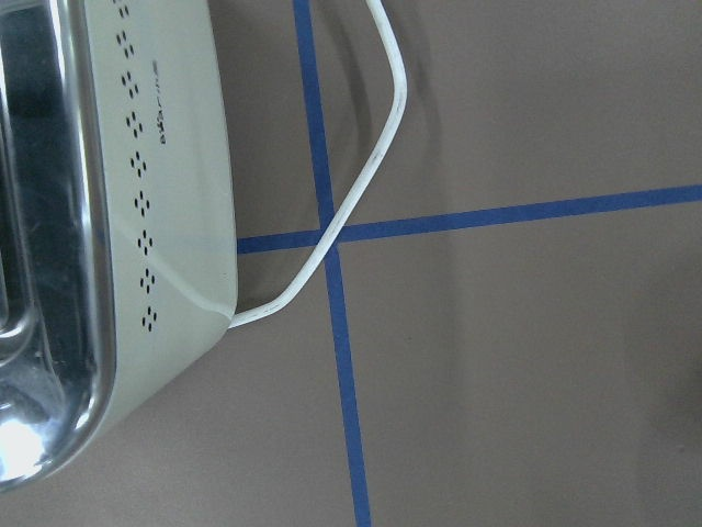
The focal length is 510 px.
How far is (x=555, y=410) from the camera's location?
0.33m

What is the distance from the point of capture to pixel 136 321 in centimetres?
16.7

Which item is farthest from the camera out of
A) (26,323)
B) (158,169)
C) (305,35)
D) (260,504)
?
(260,504)

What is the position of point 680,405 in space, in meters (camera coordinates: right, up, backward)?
(0.210, -0.089, -0.323)

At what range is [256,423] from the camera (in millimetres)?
333

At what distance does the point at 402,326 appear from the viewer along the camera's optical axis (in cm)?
32.5

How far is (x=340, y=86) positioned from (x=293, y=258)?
111 mm

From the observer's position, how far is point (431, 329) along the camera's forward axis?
324mm

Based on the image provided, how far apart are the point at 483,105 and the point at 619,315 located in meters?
0.16

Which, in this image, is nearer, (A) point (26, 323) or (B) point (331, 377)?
(A) point (26, 323)

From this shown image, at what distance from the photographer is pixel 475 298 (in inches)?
12.68

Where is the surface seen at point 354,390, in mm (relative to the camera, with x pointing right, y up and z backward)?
(2, -81, -329)

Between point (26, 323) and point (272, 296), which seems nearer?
point (26, 323)

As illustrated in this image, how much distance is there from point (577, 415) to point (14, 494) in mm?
378

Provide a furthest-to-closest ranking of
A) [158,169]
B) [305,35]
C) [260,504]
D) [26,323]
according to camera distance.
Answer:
[260,504] > [305,35] > [158,169] > [26,323]

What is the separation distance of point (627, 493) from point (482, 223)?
0.656 feet

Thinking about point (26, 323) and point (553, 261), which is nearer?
point (26, 323)

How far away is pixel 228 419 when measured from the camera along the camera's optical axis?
334 millimetres

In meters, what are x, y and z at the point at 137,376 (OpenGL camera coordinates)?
(-0.071, -0.037, -0.170)

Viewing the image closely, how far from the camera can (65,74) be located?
13.9cm

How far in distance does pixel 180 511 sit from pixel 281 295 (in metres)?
0.16

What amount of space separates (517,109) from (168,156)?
0.21m

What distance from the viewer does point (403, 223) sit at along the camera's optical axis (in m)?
0.32
